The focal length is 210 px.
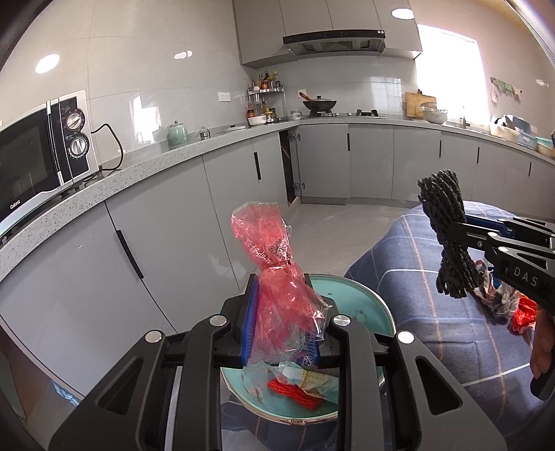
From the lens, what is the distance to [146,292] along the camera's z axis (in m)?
0.49

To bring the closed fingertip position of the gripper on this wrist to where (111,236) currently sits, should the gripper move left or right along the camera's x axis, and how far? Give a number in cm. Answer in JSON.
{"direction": "left", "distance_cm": 39.0}

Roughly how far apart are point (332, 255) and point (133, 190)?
1121 millimetres

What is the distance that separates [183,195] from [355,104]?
6.582ft

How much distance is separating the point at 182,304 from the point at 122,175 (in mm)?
450

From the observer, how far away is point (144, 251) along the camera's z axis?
19.24 inches

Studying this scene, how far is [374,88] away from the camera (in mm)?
1678

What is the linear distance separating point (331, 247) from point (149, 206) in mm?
1114

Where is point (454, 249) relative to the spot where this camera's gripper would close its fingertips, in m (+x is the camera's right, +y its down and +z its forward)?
(0.156, -0.016, 0.009)

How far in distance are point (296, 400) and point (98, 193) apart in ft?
1.87

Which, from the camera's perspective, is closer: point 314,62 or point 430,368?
point 430,368

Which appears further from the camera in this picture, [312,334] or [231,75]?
[231,75]

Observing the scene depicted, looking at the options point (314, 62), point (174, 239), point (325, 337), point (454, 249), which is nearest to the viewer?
point (325, 337)

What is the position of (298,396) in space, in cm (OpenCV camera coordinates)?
(3.7, 30.7, 30.0)

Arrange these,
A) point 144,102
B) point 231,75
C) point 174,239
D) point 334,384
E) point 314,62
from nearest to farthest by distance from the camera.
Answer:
point 334,384 < point 174,239 < point 144,102 < point 231,75 < point 314,62

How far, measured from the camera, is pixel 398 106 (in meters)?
1.68

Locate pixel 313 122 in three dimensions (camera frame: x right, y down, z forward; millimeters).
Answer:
(290, -860, 1591)

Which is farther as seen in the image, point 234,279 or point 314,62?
point 314,62

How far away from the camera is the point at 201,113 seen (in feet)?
4.46

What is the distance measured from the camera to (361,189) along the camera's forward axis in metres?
1.75

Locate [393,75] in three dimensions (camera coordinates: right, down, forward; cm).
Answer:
(117.3, -154.5, 152.2)

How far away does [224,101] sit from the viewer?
1574 millimetres

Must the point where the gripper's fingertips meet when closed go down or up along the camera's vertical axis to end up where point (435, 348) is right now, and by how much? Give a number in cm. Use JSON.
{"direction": "down", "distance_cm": 9.2}

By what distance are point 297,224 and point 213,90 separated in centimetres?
130.7

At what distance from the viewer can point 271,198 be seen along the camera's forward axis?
1.30m

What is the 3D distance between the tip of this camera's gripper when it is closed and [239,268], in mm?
893

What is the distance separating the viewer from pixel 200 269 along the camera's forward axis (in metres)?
0.72
